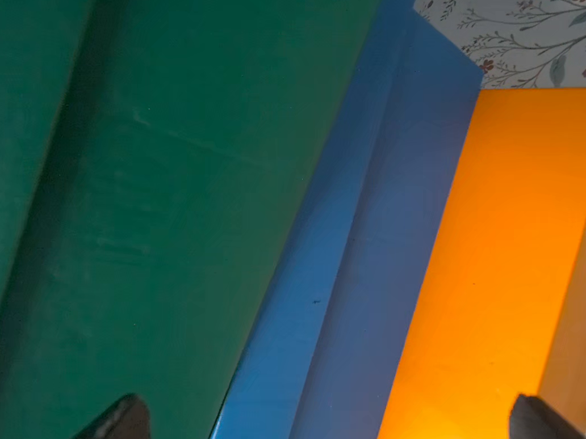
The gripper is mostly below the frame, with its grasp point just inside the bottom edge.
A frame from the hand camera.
| the orange box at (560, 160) forward separation from the jaw tips along the tool axis | 12.2 cm |
| the orange box horizontal side vs hand | right |
| Cam-frame end effector up/down to face the orange box | up |
